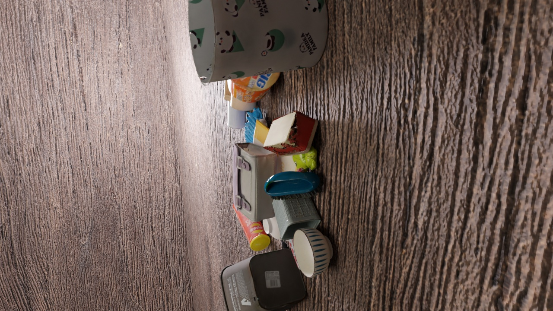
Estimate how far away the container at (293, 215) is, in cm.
101.0
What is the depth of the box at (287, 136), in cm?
96.4
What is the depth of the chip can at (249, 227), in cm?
140.8
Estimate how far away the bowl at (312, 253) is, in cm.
95.0
